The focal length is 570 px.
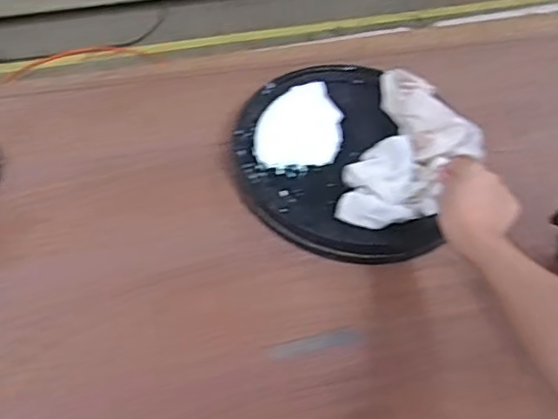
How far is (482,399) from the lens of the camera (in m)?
0.563

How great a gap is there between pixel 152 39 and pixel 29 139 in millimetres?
1687

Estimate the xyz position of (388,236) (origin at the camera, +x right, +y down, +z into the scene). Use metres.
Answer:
(0.128, 0.031, 0.673)

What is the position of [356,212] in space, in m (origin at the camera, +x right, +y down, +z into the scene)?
(0.091, 0.004, 0.672)

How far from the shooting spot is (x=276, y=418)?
1.830 ft

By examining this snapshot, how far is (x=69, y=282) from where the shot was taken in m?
0.634

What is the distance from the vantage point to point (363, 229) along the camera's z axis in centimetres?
67.6

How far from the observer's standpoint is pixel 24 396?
1.815 ft

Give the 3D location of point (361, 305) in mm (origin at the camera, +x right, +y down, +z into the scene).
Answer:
(89, 105, 624)

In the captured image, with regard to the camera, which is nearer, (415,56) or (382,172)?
(382,172)

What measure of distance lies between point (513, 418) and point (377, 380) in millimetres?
134

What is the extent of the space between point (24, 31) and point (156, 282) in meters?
1.798

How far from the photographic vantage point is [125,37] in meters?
2.294

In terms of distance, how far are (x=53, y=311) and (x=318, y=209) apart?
1.046 feet

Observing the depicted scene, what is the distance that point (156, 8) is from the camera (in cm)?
229.7

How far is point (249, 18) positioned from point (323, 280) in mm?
2111

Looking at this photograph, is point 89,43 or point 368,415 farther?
point 89,43

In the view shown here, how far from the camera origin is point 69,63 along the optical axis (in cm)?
209.8

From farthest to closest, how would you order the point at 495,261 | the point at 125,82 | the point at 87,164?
the point at 125,82, the point at 87,164, the point at 495,261

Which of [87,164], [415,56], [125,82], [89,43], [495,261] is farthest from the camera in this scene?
[89,43]

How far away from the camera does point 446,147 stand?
2.293 feet
